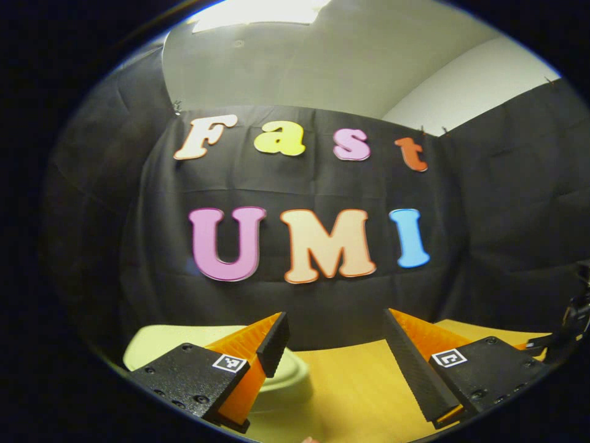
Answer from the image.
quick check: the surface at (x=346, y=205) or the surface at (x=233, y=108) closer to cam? the surface at (x=346, y=205)
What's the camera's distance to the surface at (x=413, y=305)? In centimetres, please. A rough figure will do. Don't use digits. sixty-four centimetres
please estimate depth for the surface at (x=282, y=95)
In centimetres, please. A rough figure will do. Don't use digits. one hundred seventy-nine centimetres
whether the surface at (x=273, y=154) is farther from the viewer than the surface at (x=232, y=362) yep
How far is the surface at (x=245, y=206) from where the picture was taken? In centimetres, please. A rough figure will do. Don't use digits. seventy centimetres
